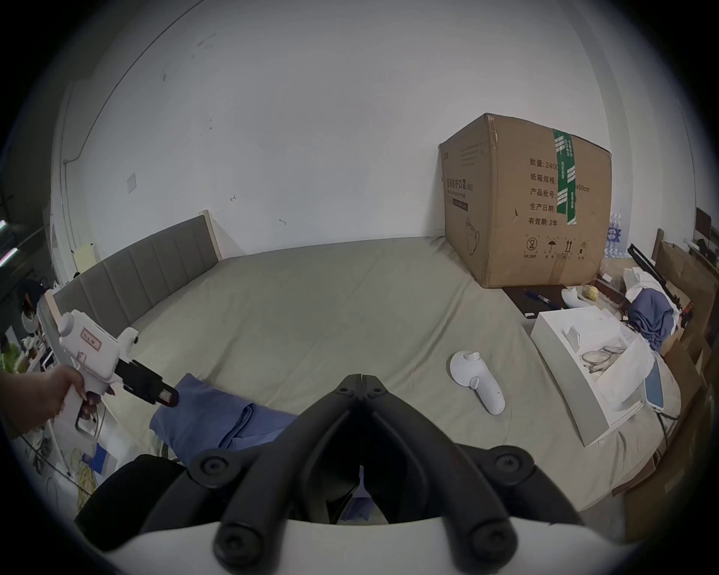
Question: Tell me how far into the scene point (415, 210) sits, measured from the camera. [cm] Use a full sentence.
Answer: From the lens, point (415, 210) is about 105.9cm away.

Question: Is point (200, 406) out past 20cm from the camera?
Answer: yes

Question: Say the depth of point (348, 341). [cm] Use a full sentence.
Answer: In camera coordinates, point (348, 341) has a depth of 44.7cm.

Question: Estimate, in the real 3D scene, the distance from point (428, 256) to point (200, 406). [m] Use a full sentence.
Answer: From point (428, 256) to point (200, 406) it is 0.875m.

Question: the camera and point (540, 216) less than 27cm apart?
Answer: no

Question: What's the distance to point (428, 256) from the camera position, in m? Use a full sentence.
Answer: The depth of point (428, 256) is 0.834m.

